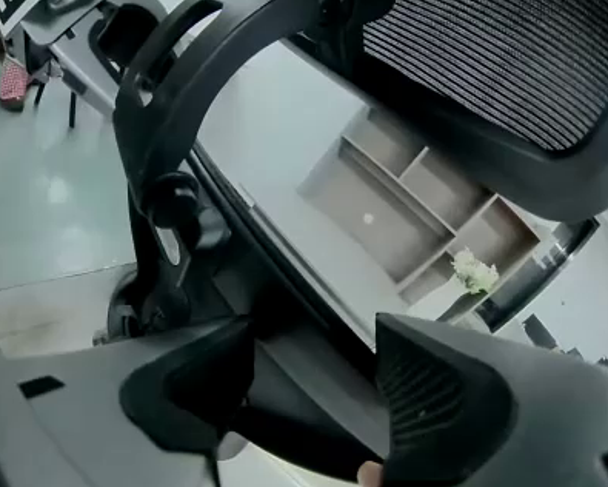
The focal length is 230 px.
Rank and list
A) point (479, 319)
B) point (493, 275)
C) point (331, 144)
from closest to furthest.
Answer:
point (493, 275)
point (331, 144)
point (479, 319)

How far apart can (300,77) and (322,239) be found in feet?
2.715

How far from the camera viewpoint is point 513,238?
74.7cm

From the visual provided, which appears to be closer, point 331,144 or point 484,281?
point 484,281

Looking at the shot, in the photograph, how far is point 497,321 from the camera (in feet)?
10.471

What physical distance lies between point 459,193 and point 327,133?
61.9 cm

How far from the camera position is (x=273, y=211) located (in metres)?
0.802

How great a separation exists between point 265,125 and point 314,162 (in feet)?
1.331

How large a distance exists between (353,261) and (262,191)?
447 millimetres

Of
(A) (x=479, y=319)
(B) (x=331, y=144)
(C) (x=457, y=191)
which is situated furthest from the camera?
(A) (x=479, y=319)

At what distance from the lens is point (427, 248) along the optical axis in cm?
91.8

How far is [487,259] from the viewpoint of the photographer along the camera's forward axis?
817 millimetres

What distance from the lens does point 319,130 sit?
0.987 m

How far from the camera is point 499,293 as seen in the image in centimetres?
315.6

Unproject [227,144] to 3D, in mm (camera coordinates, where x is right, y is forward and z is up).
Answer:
(-493, 1339, 616)

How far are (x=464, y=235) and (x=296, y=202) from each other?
0.696 m

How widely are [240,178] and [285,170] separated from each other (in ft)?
1.114

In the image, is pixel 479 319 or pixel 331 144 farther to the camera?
pixel 479 319

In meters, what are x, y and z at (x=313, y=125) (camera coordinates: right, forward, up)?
(0.043, 1.001, 0.552)

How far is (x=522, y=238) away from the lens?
72.4 cm

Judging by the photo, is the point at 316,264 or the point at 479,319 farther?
the point at 479,319

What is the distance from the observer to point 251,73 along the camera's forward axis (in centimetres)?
112.8

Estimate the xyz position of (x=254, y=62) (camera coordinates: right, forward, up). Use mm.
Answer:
(-298, 1096, 1048)
